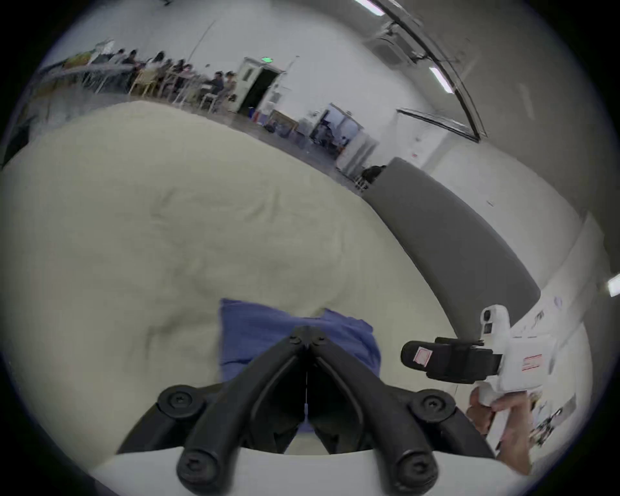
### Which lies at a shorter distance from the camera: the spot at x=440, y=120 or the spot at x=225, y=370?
The spot at x=225, y=370

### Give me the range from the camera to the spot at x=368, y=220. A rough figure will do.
Around 105 cm

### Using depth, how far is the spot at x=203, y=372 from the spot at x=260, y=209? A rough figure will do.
Around 39 cm

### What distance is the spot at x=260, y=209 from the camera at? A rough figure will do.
Around 46 cm

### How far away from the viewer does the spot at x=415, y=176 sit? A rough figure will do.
Around 114 cm

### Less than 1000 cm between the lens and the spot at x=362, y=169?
Yes

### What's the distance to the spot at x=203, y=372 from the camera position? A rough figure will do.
Around 15 cm

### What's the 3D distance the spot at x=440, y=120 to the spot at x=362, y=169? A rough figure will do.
Around 467 cm

